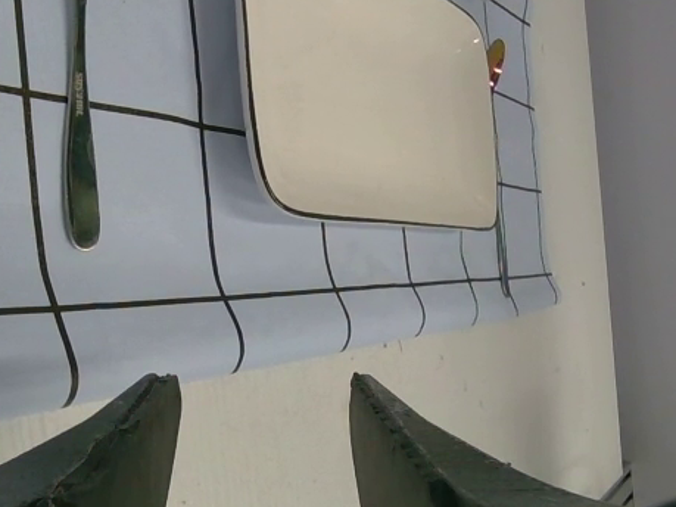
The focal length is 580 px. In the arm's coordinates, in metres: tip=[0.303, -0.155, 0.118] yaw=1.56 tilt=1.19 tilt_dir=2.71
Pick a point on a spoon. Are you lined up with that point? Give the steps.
Spoon: pixel (81, 207)
Going straight down, the gripper lands at: (92, 387)
Gap right in the image ≈ -0.005 m
Gap up in the image ≈ 0.069 m
Image right, in the arm's axes = (cos(yaw), sin(yaw)) = (cos(1.56), sin(1.56)) = (0.011, 1.000)
Image up, in the arm's axes = (-sin(yaw), cos(yaw)) = (-1.000, 0.011)
Move = gap right · image right + gap up · image up = -0.005 · (0.011, 1.000) + 0.069 · (-1.000, 0.011) = (-0.069, -0.004) m
New position = tip + move = (0.303, -0.155) + (-0.069, -0.004) = (0.234, -0.159) m
Distance to move = √((-0.069)² + (-0.004)²) = 0.069 m
Lined up (within 0.02 m)? 0.069 ≥ 0.02, so no
